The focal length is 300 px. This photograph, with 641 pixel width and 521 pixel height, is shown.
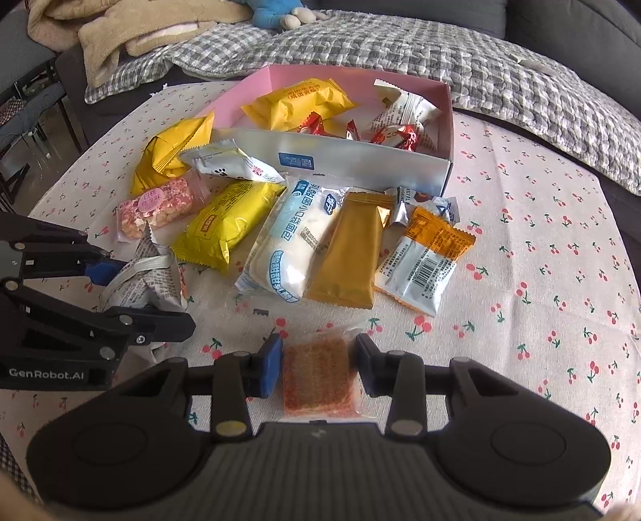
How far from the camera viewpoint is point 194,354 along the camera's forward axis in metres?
0.169

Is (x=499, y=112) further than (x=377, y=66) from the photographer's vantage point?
No

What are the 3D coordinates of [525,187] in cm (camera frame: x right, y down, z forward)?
(21.7, -8.9, 24.8)

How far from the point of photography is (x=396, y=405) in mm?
65

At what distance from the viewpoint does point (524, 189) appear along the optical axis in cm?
24.6

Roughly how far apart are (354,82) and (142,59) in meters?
0.581

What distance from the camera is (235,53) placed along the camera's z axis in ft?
1.539

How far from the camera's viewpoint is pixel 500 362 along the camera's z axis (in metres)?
0.156

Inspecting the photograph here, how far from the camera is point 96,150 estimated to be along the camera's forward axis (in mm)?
349

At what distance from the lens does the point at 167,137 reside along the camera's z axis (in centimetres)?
20.6

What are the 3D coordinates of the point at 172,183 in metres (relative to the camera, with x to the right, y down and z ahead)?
(-0.131, -0.080, 0.237)

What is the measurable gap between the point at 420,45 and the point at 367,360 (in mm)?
478

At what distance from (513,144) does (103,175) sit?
53.5 centimetres

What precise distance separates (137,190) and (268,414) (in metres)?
0.243

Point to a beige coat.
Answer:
(119, 23)

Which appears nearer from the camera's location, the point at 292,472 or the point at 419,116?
the point at 292,472

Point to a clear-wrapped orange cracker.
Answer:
[316,372]

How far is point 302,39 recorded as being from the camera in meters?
0.395

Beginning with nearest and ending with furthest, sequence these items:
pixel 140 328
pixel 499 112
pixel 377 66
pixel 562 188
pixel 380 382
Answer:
pixel 380 382 → pixel 140 328 → pixel 562 188 → pixel 499 112 → pixel 377 66
